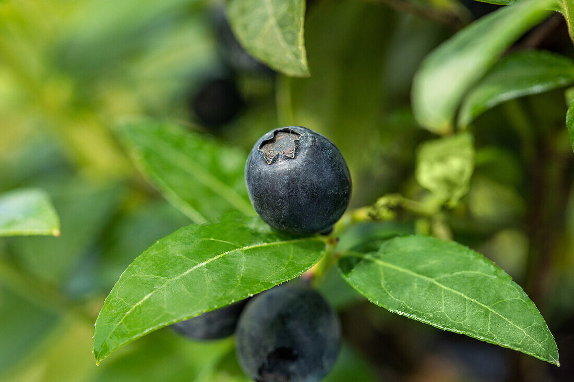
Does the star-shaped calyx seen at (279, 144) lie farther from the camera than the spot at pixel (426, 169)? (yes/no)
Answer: no
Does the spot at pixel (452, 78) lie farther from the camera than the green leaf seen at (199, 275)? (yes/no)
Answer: yes
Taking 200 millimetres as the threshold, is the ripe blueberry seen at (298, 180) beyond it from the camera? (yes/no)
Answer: no
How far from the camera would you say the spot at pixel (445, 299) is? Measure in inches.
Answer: 3.1 inches from the camera.
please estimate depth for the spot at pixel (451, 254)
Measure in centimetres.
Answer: It's about 8.4 centimetres away.
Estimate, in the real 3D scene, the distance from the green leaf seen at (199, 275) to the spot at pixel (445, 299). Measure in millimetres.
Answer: About 28 millimetres, straight-line.
